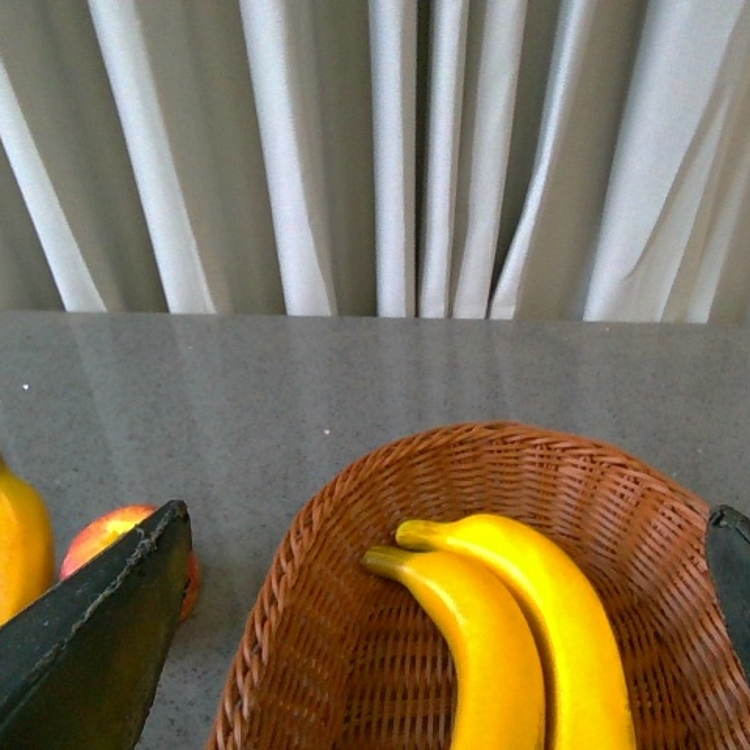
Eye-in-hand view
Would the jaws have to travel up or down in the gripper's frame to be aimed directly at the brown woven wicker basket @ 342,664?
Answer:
down
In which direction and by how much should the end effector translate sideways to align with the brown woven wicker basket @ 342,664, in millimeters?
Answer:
36 mm left
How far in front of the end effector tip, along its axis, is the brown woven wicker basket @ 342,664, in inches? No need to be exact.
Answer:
5 in
